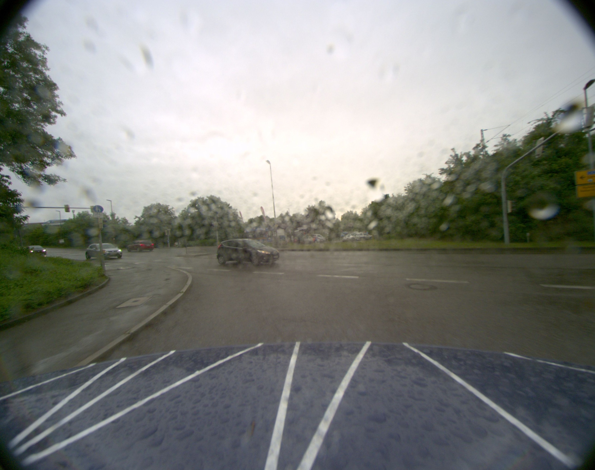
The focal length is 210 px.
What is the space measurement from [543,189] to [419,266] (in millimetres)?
15161

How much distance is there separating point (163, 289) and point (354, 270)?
7.32 m

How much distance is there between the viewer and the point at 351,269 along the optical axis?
31.8 feet

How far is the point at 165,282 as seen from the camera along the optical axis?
7.94 metres

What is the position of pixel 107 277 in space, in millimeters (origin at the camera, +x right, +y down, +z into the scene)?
(-8877, 1874, 9706)

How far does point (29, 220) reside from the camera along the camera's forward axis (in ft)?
46.6

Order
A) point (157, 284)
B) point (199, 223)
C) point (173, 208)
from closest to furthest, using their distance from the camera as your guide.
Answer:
point (157, 284) < point (199, 223) < point (173, 208)

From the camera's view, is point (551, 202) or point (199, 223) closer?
point (551, 202)

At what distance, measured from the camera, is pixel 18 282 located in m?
5.64

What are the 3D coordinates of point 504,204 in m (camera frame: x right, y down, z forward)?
(14.84, -2.34, 15.04)

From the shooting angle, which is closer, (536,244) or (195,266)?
(195,266)

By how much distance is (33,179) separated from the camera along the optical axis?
1334cm

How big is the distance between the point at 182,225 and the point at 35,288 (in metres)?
55.5

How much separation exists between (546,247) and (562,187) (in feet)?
21.3

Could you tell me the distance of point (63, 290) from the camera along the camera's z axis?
18.7ft

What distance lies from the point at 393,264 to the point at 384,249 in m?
7.22

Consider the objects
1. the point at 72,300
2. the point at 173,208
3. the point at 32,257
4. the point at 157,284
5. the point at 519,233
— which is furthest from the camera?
the point at 173,208

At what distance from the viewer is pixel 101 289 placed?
701 cm

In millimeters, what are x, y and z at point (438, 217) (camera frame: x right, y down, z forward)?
(14182, -1955, 21138)

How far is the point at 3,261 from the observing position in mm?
6955

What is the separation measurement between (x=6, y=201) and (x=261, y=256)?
16741 mm

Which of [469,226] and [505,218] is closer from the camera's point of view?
[505,218]

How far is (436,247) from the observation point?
55.5ft
